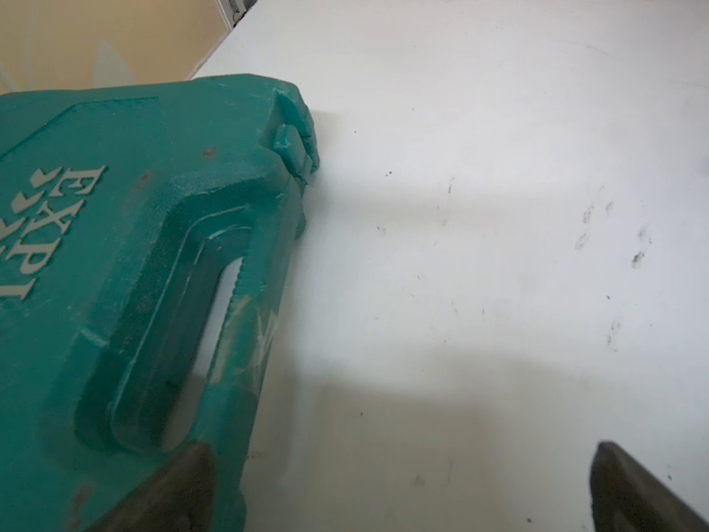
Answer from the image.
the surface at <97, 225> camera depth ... 16.2 cm
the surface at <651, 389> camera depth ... 13.2 cm
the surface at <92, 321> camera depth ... 13.8 cm
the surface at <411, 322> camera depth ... 16.8 cm
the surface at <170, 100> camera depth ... 20.1 cm
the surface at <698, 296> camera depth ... 14.4 cm
